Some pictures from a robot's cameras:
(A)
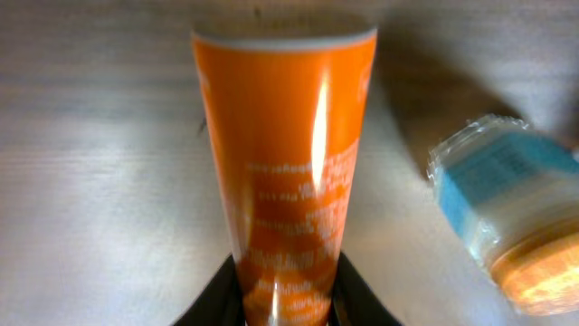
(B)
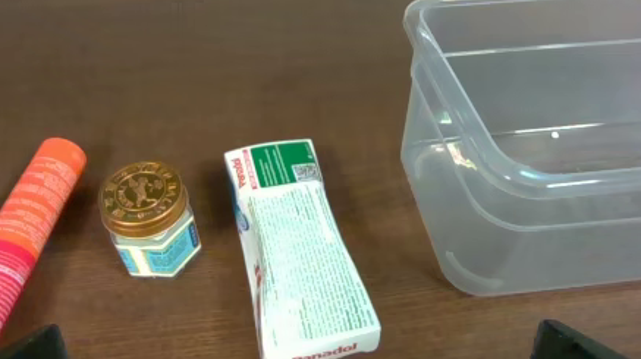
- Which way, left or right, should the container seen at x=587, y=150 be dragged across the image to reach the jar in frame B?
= left
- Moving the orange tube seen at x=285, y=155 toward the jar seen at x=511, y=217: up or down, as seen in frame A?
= down
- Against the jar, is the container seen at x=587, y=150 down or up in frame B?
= up
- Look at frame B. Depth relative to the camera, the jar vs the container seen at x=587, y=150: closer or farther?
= closer
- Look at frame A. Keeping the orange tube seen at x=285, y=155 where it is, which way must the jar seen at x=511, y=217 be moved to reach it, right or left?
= left
